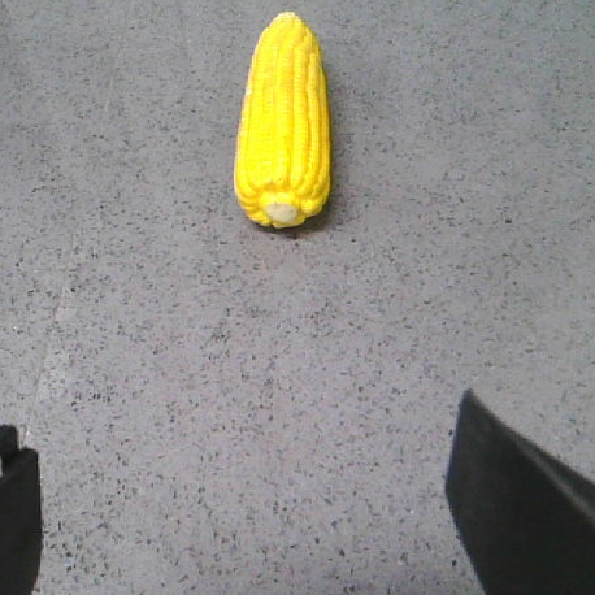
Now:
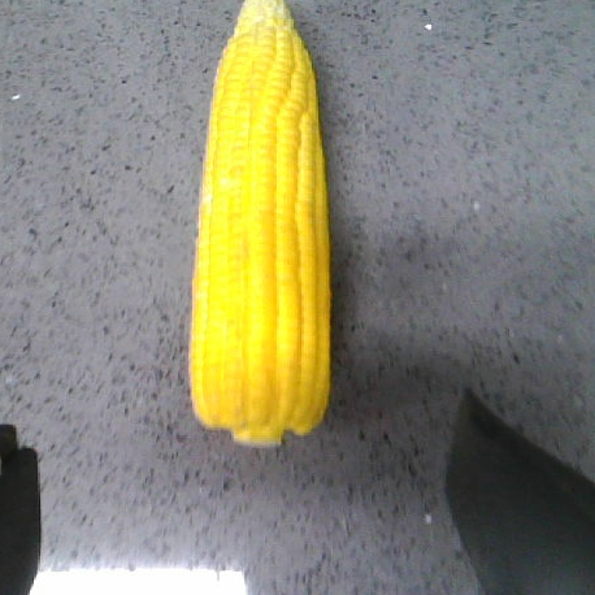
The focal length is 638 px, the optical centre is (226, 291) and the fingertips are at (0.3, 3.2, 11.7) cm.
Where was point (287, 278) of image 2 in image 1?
[301, 112]
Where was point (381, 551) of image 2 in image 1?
[369, 301]
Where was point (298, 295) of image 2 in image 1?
[308, 121]
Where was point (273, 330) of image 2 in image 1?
[292, 133]
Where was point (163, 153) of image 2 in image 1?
[217, 104]
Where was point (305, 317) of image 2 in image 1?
[313, 132]
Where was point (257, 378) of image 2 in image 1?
[281, 152]
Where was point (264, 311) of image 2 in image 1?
[286, 124]
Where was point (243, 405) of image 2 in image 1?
[272, 167]
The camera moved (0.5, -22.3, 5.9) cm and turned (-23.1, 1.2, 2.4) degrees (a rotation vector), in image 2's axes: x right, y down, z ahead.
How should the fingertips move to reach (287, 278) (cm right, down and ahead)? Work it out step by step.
In image 1: (301, 112)
Lens distortion: small
Corrected for the turn = (301, 112) rotated by (23.1, -1.2, -2.4) degrees = (288, -224)
Disparity in y = -224 - 278 = -502 px
Pixels from centre = -224 - 291 = -515 px
Depth = (focal length * move down - pixels from centre * move ahead) / disparity = (638 * (-22.3) - (-515) * 5.9) / (-502) = (-14227.4 - (-3038.5)) / (-502) = -11188.9 / (-502) = 22.3 cm
Right of the camera = (x - centre x) * depth / focal length = (287 - 226) * 22.3 / 638 = 2.1 cm
Down from the camera = (y - centre y) * depth / focal length = (278 - 291) * 22.3 / 638 = -0.5 cm
Offset = (right, down, depth) - fingertips = (2.1, -0.5, 22.3) - (0.3, 3.2, 11.7) = (1.8, -3.7, 10.6) cm
If I closed now, would that point be between the fingertips? no
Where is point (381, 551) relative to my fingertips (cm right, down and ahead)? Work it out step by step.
In image 1: (369, 301)
Lens distortion: small
Corrected for the turn = (369, 301) rotated by (23.1, -1.2, -2.4) degrees = (361, 25)
Disparity in y = 25 - 551 = -526 px
Pixels from centre = 25 - 291 = -266 px
Depth = (focal length * move down - pixels from centre * move ahead) / disparity = (638 * (-22.3) - (-266) * 5.9) / (-526) = (-14227.4 - (-1569.4)) / (-526) = -12658 / (-526) = 24.1 cm
Right of the camera: about 5.7 cm
Down from the camera: about 9.7 cm
Offset = (right, down, depth) - fingertips = (5.7, 9.7, 24.1) - (0.3, 3.2, 11.7) = (5.4, 6.5, 12.4) cm
If I closed now, would that point be between the fingertips? no
